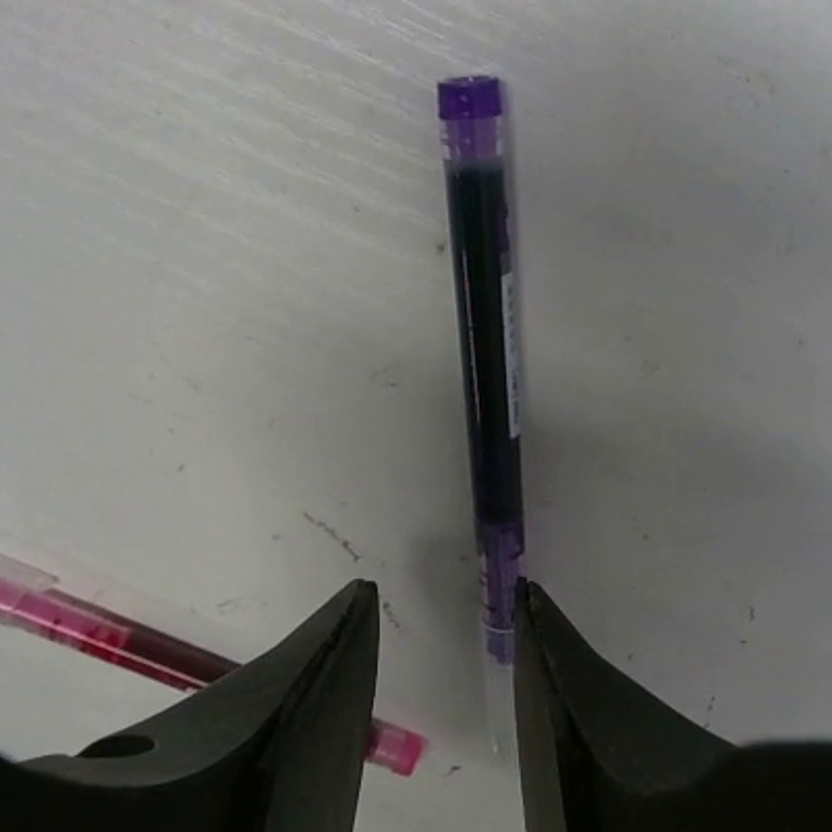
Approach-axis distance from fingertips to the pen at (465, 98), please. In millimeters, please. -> 41 millimeters.
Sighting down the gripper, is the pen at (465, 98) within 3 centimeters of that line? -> Nope.
